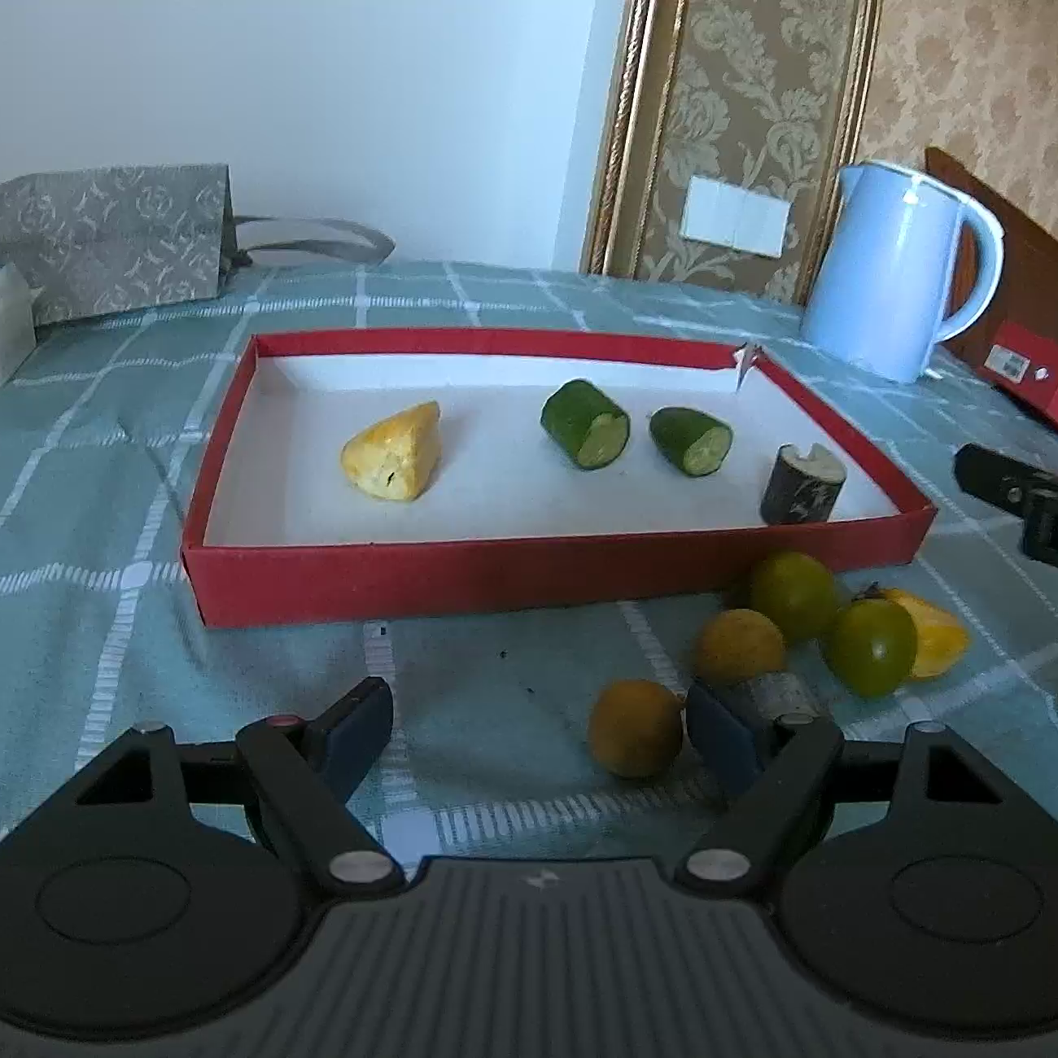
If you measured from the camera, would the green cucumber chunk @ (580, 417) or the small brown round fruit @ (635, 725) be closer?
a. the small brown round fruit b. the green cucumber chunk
a.
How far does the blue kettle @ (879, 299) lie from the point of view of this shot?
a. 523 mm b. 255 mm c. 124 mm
a.
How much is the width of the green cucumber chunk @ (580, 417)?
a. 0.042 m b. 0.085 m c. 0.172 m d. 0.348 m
a.
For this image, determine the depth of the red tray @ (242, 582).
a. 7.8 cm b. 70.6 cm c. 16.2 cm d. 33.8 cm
c.
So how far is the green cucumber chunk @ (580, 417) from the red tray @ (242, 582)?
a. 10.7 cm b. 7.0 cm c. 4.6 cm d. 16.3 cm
d.
